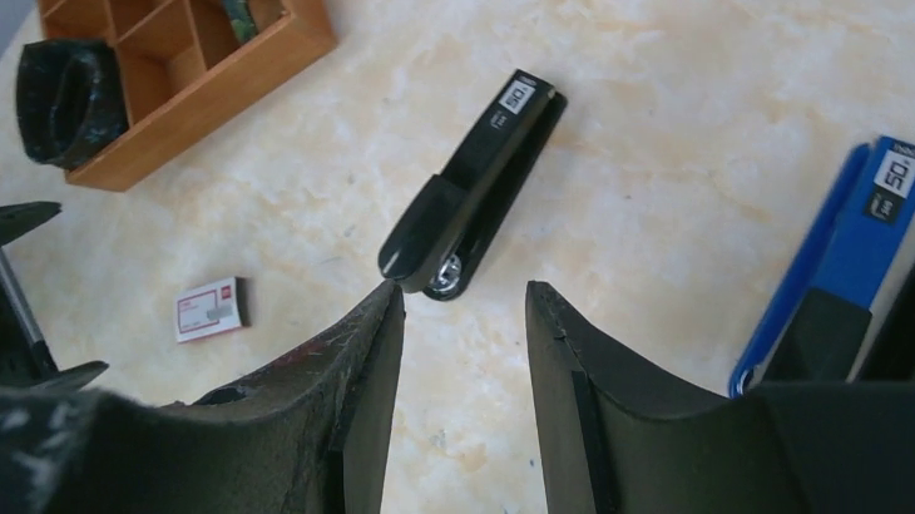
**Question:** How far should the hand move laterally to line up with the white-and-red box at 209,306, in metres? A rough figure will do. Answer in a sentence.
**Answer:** The off-center distance of the white-and-red box at 209,306 from the gripper centerline is 0.21 m left.

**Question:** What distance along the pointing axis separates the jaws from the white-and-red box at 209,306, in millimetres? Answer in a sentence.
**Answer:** The forward offset of the white-and-red box at 209,306 from the gripper's fingertips along the tool axis is 137 mm.

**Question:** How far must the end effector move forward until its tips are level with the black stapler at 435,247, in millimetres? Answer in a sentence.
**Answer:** The gripper's remaining advance to be level with the black stapler at 435,247 is 96 mm.

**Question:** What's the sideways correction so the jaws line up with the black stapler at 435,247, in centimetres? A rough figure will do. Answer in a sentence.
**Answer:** Centering the tool tip on the black stapler at 435,247 calls for a sideways translation of 2 cm left.

